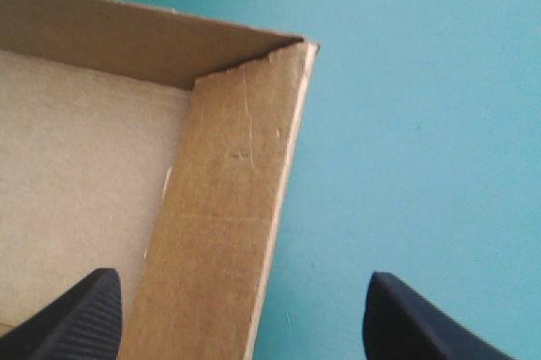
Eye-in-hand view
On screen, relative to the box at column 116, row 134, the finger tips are lower.
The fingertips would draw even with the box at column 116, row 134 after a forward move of 0.208 m.
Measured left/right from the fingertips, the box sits 0.085 m to the left.
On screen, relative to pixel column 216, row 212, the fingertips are lower.
